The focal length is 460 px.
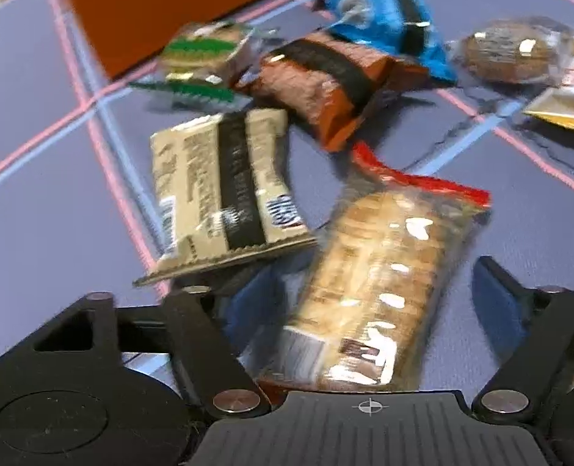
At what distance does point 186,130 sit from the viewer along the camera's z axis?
0.669 feet

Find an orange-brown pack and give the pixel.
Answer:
[323,78]

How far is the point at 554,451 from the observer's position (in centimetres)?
4.9

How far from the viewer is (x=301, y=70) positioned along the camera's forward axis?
191mm

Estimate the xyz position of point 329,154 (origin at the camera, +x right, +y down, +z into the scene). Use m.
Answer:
(0.019, -0.036, 0.205)

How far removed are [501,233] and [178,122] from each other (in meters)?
0.170

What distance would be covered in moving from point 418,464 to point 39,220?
22.4cm

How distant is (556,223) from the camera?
163 millimetres

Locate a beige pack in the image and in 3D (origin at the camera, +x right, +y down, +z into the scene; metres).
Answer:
[220, 183], at (-0.027, -0.019, 0.181)

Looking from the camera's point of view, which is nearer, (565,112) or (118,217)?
(565,112)

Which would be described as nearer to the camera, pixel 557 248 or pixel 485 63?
pixel 557 248

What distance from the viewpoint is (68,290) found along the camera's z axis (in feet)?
0.626

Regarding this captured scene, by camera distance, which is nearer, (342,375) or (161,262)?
(342,375)

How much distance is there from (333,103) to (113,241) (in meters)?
0.117

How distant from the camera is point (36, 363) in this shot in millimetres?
71

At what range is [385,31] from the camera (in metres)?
0.196

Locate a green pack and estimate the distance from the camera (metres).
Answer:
[202, 55], 0.230 metres

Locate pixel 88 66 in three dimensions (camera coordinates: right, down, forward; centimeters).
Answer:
(-14.7, -11.1, 29.0)

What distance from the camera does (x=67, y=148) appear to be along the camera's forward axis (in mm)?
245

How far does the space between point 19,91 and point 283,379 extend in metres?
0.296
